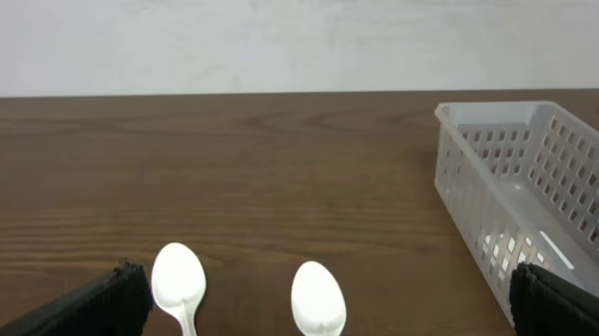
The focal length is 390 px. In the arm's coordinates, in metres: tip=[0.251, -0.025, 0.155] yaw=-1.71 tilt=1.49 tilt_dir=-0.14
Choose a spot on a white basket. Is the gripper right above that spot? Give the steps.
White basket: pixel (561, 196)
Spot straight below the gripper: below the image
Offset right in the image ≈ 0.235 m
Offset up in the image ≈ 0.232 m
Image right, in the arm's axes = (cos(yaw), sin(yaw)) = (cos(-1.71), sin(-1.71)) = (-0.139, -0.990)
Image up, in the arm's axes = (-sin(yaw), cos(yaw)) = (0.990, -0.139)
Move = offset right · image right + offset up · image up = 0.235 · (-0.139, -0.990) + 0.232 · (0.990, -0.139) = (0.197, -0.265) m
Target = tip + move = (0.251, -0.025) + (0.197, -0.265) = (0.448, -0.290) m
Length of the move = √(0.197² + (-0.265)²) = 0.330 m
Lined up (within 0.02 m)? 0.330 ≥ 0.02, so no
